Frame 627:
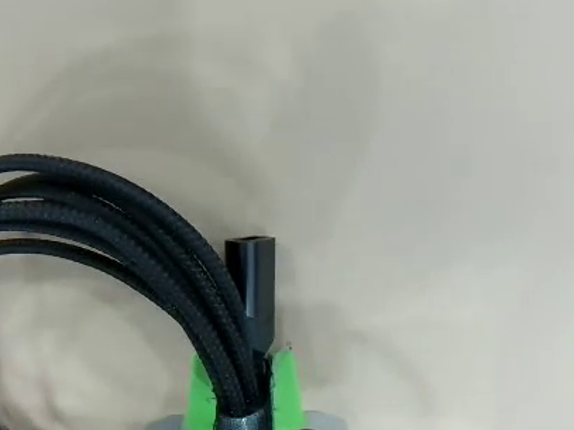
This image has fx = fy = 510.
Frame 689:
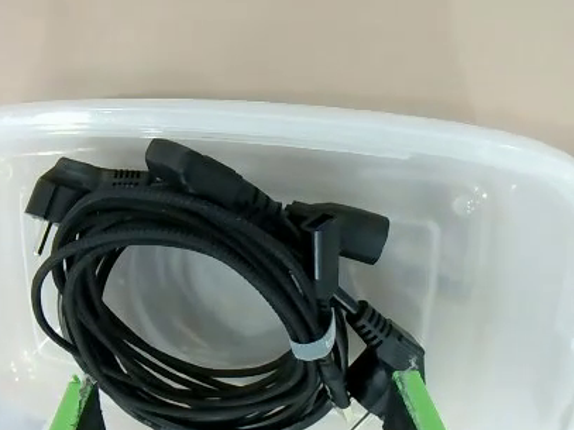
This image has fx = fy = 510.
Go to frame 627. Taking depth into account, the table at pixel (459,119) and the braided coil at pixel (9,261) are 14.9 cm apart.
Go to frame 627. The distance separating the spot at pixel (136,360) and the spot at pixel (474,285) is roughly 11.4 cm.
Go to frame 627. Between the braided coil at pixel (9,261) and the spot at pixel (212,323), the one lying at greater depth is the braided coil at pixel (9,261).
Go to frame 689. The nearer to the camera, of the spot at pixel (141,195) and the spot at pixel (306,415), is the spot at pixel (141,195).
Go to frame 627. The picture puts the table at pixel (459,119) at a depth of 14.8 cm.
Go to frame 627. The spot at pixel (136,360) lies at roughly 15.9 cm from the camera.
